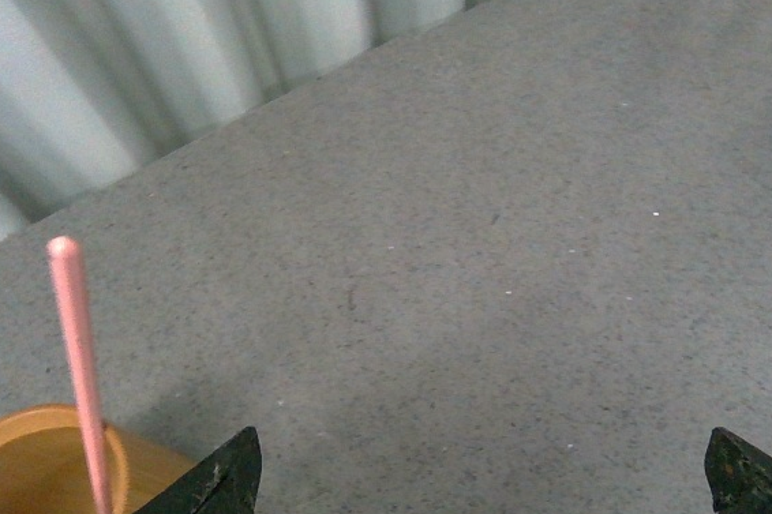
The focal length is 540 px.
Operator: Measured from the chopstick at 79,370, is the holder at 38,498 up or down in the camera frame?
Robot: Down.
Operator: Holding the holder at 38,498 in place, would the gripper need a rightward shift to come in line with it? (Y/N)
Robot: N.
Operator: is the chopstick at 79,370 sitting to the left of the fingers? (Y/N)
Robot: Y.
